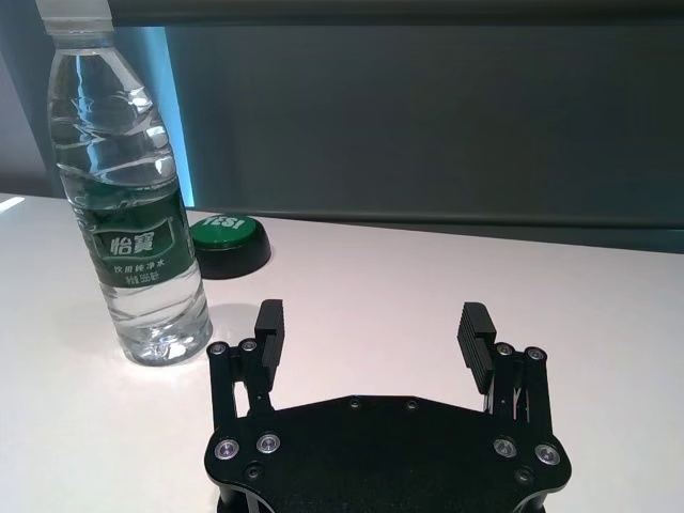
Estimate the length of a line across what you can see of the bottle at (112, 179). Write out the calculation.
Real size ≈ 6.2 cm
Edge pixels: (66, 193), (175, 162)
Apparent size = √((175 − 66)² + (193 − 162)²) = 113 px
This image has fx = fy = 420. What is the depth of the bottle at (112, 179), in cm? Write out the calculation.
Depth = focal length × real size / apparent size = 420 × 6.2 / 113 = 23.0 cm
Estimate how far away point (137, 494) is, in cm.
21.8
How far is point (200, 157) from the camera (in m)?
1.01
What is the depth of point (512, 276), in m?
0.40
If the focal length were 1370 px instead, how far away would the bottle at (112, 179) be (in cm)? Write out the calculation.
Depth = focal length × real size / apparent size = 1370 × 6.2 / 113 = 75.2 cm
